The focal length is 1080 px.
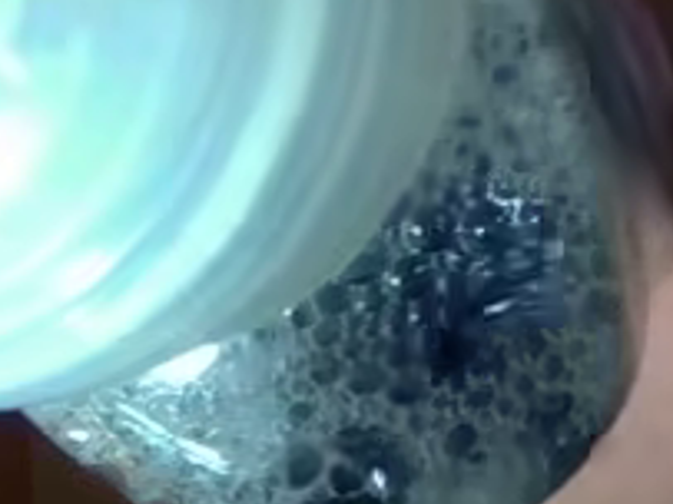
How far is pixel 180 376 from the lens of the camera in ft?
0.28

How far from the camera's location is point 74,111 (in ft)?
0.24

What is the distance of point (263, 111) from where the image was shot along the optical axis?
0.242ft

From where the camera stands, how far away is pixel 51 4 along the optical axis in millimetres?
72

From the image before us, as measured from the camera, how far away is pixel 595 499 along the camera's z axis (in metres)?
0.17

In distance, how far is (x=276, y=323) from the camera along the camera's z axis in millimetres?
86

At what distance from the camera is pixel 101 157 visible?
7.4 cm

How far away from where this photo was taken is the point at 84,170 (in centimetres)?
7.4
